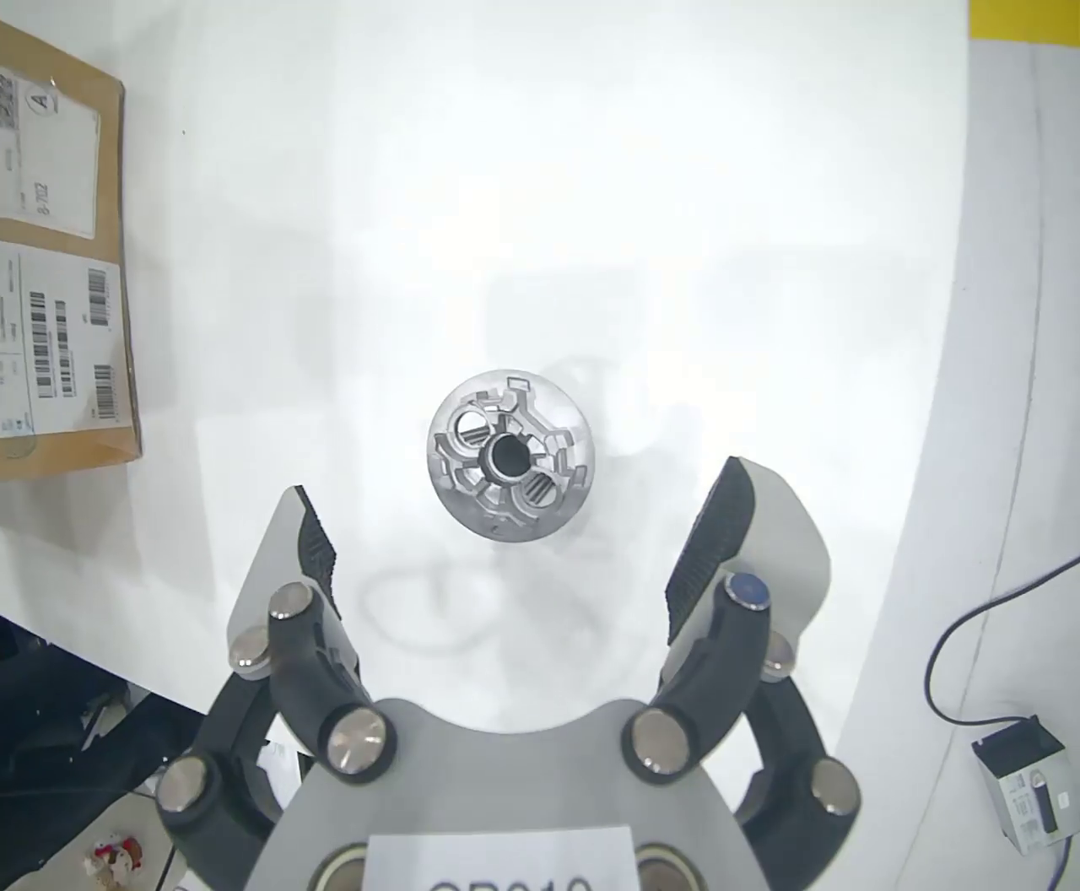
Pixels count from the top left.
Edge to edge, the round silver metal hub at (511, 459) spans 2.2 in.
